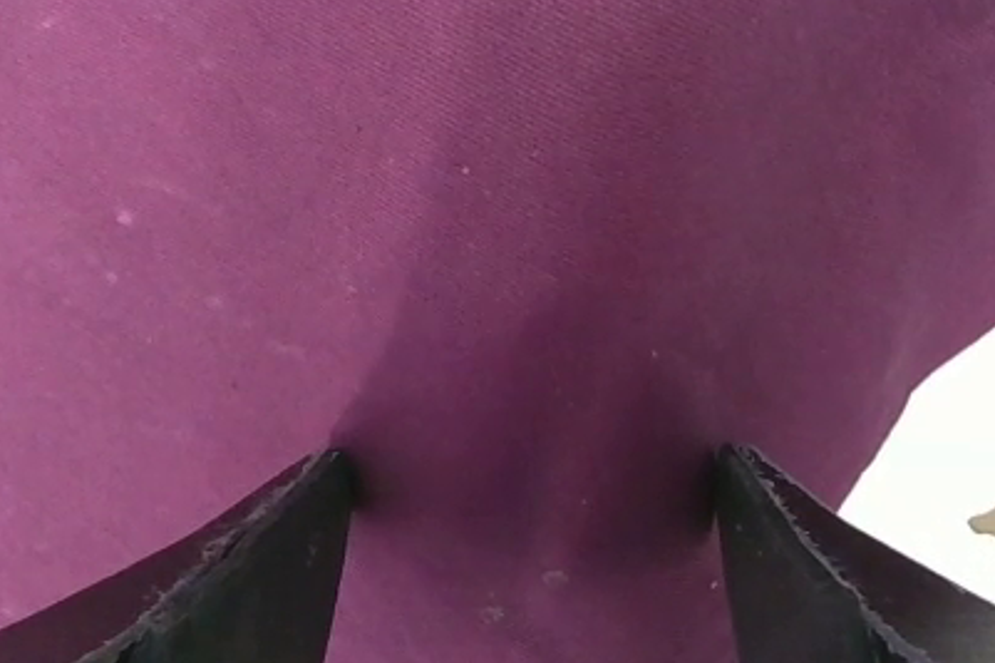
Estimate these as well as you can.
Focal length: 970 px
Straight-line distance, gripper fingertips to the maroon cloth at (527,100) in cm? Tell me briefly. My estimate: 5.4 cm.
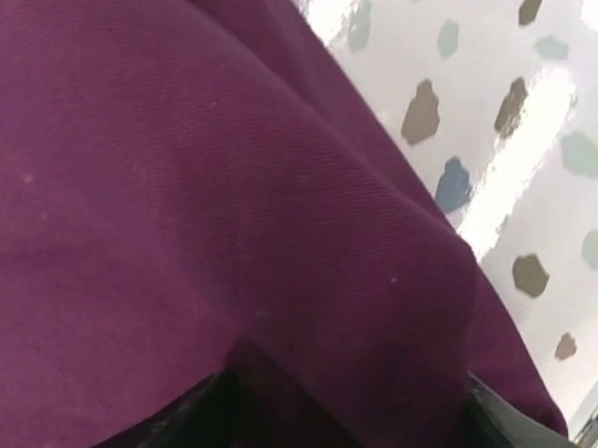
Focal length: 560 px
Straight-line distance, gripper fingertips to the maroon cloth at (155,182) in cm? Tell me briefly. My estimate: 7.0 cm.
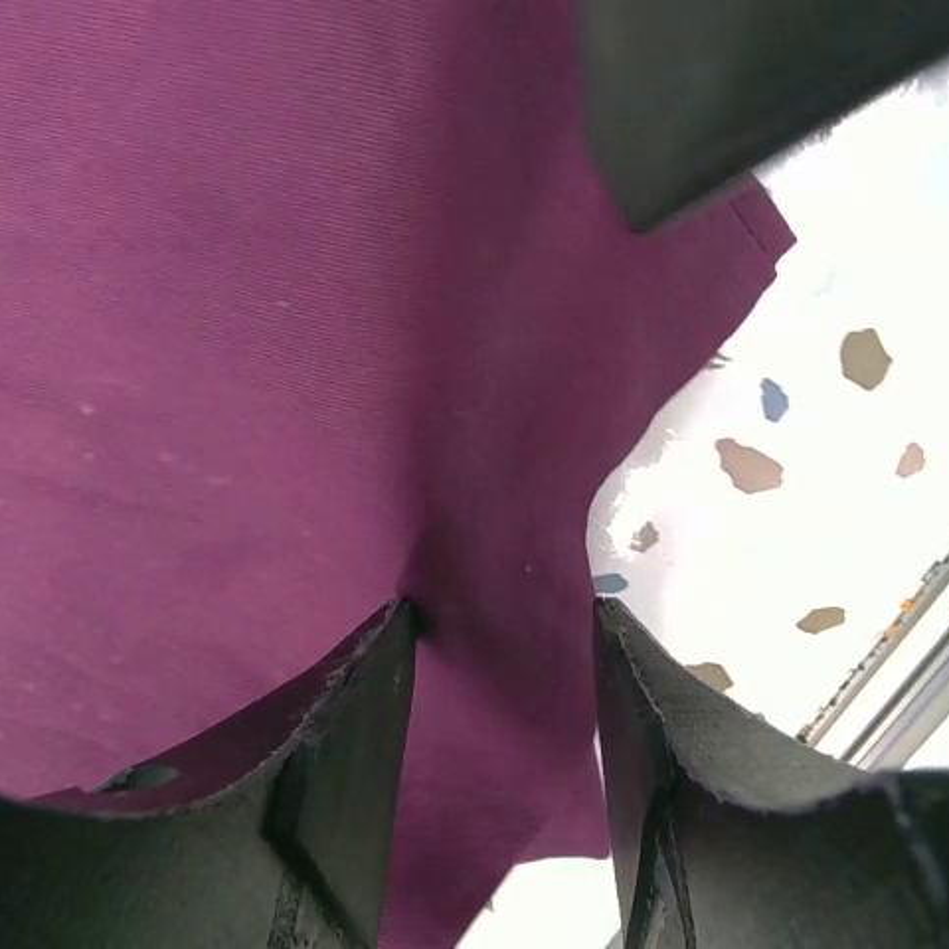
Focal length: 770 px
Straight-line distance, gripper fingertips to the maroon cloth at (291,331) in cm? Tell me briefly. My estimate: 6.6 cm.
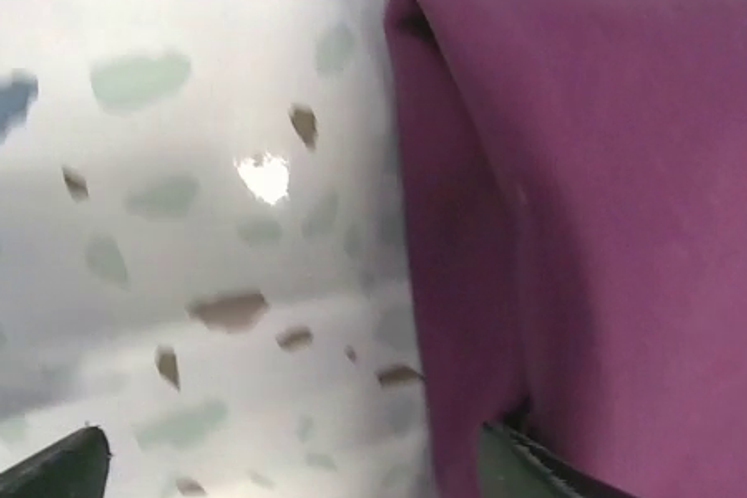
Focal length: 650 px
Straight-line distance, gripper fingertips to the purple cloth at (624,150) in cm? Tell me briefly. My estimate: 9.3 cm.
